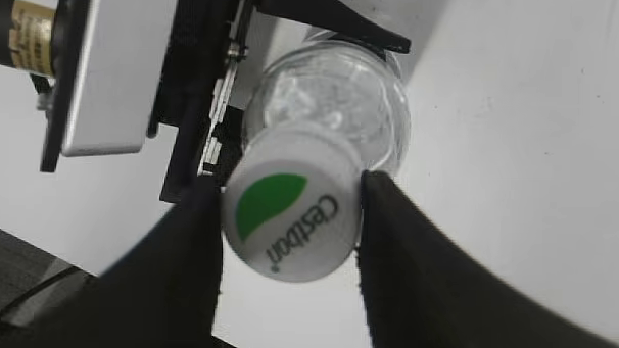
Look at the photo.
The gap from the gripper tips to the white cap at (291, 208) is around 1.5 cm.
